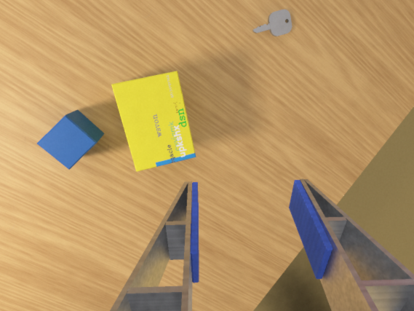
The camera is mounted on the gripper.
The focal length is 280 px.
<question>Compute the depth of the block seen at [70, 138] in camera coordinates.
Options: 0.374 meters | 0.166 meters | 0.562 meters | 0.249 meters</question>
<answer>0.249 meters</answer>
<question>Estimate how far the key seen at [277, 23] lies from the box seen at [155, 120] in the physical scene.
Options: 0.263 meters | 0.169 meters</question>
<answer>0.169 meters</answer>
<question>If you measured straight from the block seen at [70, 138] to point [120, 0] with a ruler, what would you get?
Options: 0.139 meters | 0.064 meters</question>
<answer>0.139 meters</answer>
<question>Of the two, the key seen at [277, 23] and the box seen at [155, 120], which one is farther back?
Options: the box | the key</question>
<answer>the key</answer>
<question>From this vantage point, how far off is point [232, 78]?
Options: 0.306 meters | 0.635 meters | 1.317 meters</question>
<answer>0.306 meters</answer>
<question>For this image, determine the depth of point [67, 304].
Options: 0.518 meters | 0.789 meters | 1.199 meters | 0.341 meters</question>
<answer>0.341 meters</answer>
